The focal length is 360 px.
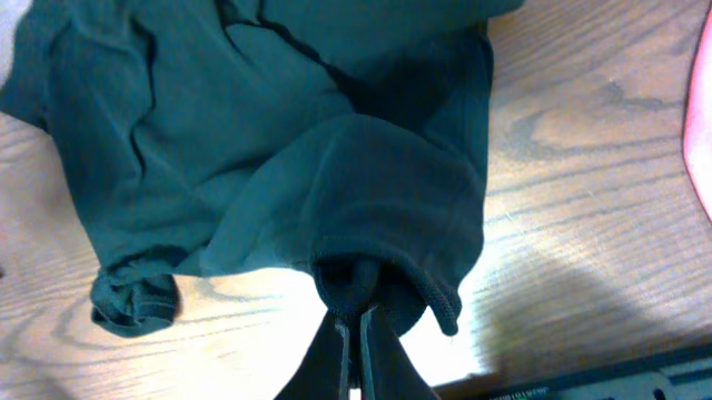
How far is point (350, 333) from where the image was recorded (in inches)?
3.04

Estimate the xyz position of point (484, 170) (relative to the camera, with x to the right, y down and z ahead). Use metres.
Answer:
(0.110, -0.023, 0.302)

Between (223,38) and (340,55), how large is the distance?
0.120 m

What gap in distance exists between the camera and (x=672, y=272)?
10.73 inches

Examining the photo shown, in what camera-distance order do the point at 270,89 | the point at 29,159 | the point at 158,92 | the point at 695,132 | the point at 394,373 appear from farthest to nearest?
1. the point at 29,159
2. the point at 158,92
3. the point at 270,89
4. the point at 695,132
5. the point at 394,373

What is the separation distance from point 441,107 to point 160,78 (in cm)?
28.6

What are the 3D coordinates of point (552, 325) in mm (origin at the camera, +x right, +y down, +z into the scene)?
(164, 104, 294)

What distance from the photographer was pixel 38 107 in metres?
0.410

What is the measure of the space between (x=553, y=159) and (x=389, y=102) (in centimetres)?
14.4

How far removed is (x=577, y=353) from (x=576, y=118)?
0.190 meters

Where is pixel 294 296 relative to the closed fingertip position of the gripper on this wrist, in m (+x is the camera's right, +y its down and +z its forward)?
(-0.056, 0.060, 0.255)

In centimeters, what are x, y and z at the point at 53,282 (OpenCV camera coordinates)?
(-35.4, 10.0, 42.3)

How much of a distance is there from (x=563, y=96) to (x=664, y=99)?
70 millimetres

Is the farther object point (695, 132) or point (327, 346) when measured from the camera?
point (695, 132)

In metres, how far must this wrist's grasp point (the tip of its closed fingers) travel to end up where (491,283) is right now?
0.244

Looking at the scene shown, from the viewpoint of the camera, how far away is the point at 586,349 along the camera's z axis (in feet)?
0.943

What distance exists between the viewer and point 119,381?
0.402 metres

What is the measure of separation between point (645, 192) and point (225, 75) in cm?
38.0

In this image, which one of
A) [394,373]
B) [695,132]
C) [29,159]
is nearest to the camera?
[394,373]

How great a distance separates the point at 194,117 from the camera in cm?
36.6

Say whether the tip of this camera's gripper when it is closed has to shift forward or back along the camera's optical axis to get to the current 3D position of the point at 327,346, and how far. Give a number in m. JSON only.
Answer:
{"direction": "back", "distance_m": 0.023}

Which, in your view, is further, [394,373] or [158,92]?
[158,92]

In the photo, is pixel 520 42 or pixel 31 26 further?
pixel 31 26

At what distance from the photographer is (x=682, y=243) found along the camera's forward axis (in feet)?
0.889

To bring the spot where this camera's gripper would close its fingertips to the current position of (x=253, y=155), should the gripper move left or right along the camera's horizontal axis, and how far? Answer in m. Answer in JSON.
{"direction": "left", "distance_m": 0.097}

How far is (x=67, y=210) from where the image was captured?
16.42 inches

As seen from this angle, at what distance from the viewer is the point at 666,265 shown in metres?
0.274
